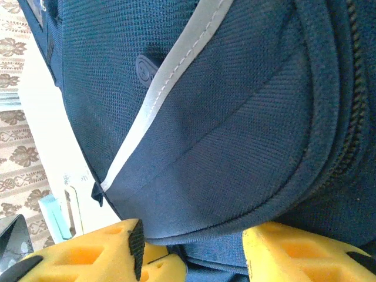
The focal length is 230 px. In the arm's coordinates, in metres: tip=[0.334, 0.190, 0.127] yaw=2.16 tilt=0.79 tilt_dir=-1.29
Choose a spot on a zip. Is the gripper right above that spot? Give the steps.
Zip: at (347, 117)
Going straight down, the gripper lands at: (208, 218)
Error right in the image ~ 0.046 m
Error up in the image ~ 0.047 m
Image right, in the arm's axes = (cos(yaw), sin(yaw)) = (cos(2.16), sin(2.16)) = (-0.556, 0.831)
Image up, in the arm's axes = (-sin(yaw), cos(yaw)) = (-0.831, -0.556)
Move = error right * image right + error up * image up = 0.046 * (-0.556, 0.831) + 0.047 * (-0.831, -0.556) = (-0.065, 0.012) m
Target = tip + move = (0.334, 0.190) + (-0.065, 0.012) = (0.269, 0.202) m
Distance to move = sqrt((-0.065)**2 + 0.012**2) = 0.066 m
Lined up (within 0.02 m)? 0.066 >= 0.02, so no
